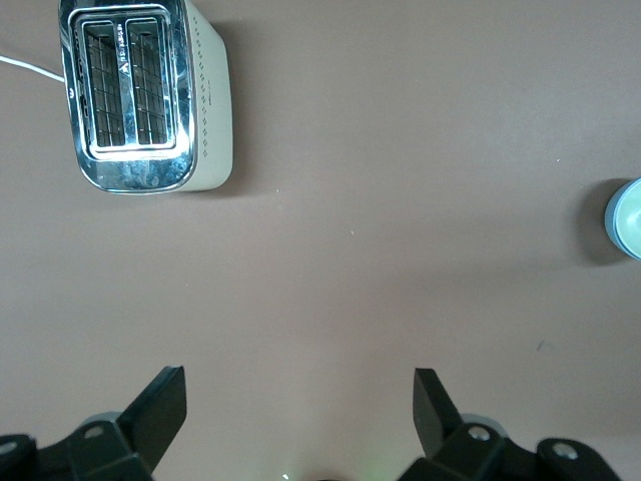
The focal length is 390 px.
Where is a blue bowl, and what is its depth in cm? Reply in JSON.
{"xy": [624, 205], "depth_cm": 54.7}
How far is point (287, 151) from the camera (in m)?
0.622
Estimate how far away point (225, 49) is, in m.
0.603
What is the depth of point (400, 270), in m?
0.640
